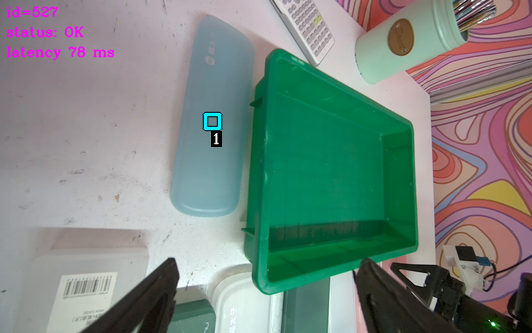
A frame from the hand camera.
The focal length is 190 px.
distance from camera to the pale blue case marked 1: 20.8cm
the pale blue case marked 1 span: 21.6cm
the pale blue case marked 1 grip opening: 7.6cm
